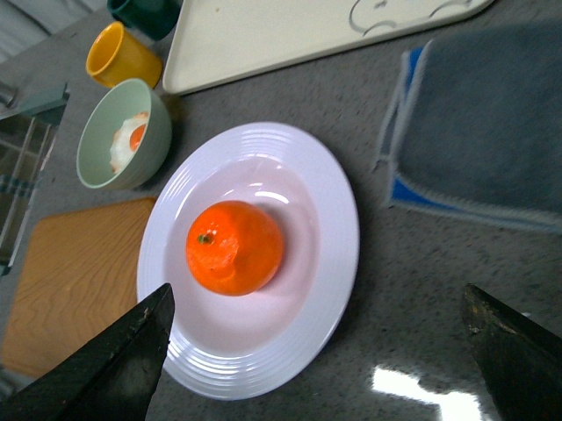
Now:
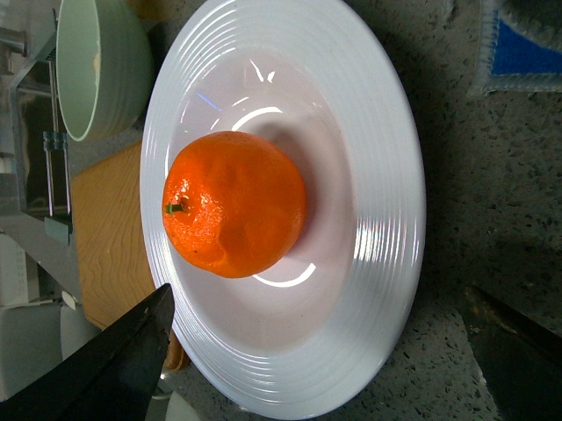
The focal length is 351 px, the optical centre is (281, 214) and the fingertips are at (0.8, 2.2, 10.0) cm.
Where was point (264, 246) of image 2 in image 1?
[258, 271]
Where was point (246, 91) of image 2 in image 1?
[253, 180]
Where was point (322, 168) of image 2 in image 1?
[295, 235]
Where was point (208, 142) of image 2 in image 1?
[233, 203]
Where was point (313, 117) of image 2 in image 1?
[295, 203]
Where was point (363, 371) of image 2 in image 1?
[315, 345]
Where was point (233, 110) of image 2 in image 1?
[241, 189]
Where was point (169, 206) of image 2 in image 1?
[201, 237]
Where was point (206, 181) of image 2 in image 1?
[232, 225]
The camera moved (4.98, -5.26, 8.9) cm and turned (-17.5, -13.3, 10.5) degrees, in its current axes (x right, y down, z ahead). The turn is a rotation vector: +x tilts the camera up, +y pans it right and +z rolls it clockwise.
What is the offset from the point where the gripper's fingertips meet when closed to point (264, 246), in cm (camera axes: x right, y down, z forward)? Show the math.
Match in image 1: (258, 271)
Lens distortion: small
Without the rotation = (258, 271) rotated by (17.5, 13.3, -10.5) degrees = (341, 159)
Shift in y = 159 - 246 = -87 px
Pixels from centre = 159 - 214 = -55 px
Depth = (focal length * move down - pixels from centre * move ahead) / shift = (351 * (-5.26) - (-55) * 8.9) / (-87) = (-1846.26 - (-489.5)) / (-87) = -1356.76 / (-87) = 15.6 cm
Right of the camera = (x - centre x) * depth / focal length = (264 - 281) * 15.6 / 351 = -0.8 cm
Down from the camera = (y - centre y) * depth / focal length = (246 - 214) * 15.6 / 351 = 1.4 cm
Offset = (right, down, depth) - fingertips = (-0.8, 1.4, 15.6) - (0.8, 2.2, 10.0) = (-1.6, -0.8, 5.6) cm
Is that point where the fingertips would close? no
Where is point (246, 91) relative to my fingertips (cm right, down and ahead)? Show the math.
Match in image 1: (253, 180)
Lens distortion: small
Without the rotation = (253, 180) rotated by (17.5, 13.3, -10.5) degrees = (319, 63)
Shift in x = 319 - 246 = 73 px
Pixels from centre = 319 - 281 = 38 px
Depth = (focal length * move right - pixels from centre * move ahead) / shift = (351 * 4.98 - 38 * 8.9) / 73 = (1747.98 - 338.2) / 73 = 1409.78 / 73 = 19.3 cm
Right of the camera = (x - centre x) * depth / focal length = (246 - 281) * 19.3 / 351 = -1.9 cm
Down from the camera = (y - centre y) * depth / focal length = (91 - 214) * 19.3 / 351 = -6.8 cm
Offset = (right, down, depth) - fingertips = (-1.9, -6.8, 19.3) - (0.8, 2.2, 10.0) = (-2.7, -9.0, 9.3) cm
Is that point where the fingertips would close? no
